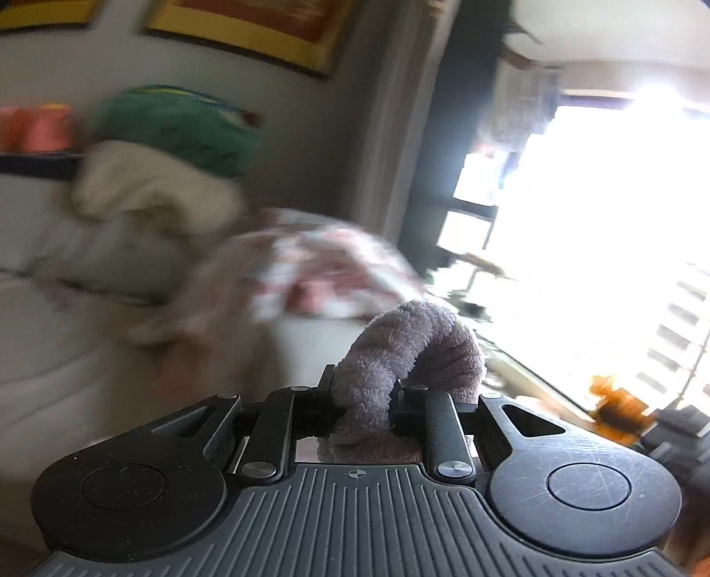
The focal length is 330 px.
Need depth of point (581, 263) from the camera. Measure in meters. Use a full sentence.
In this image, the depth of point (581, 263) is roughly 1.969 meters.
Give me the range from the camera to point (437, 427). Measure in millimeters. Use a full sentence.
The distance from the camera to point (437, 427) is 77 millimeters.
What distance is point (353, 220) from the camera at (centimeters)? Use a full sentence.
The estimated depth of point (353, 220) from the camera is 83.2 centimeters.
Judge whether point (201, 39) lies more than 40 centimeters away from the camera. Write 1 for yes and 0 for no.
1
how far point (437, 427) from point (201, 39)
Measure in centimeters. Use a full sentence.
distance from point (437, 427) to point (201, 39) is roughly 119.8 centimeters
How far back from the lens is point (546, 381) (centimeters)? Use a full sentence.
In this image, the depth of point (546, 381) is roughly 188.6 centimeters.
